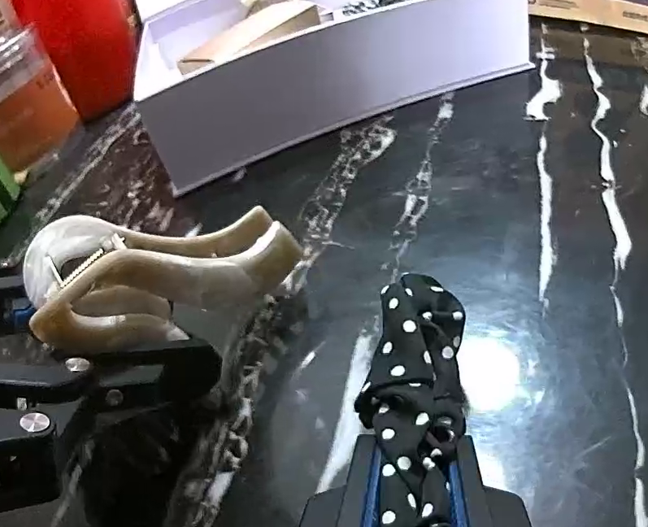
### What depth does the camera see the spot at 13,382 at?
9.9 cm or so.

### Determine whether the spot at 576,66 is positioned farther from the camera than the spot at 483,141. Answer yes or no.
Yes

### How far back from the lens is the spot at 71,353?
About 12.4 cm from the camera.

### How far into the scene is the spot at 178,451, counting from the camera?
Estimated at 15.2 cm.

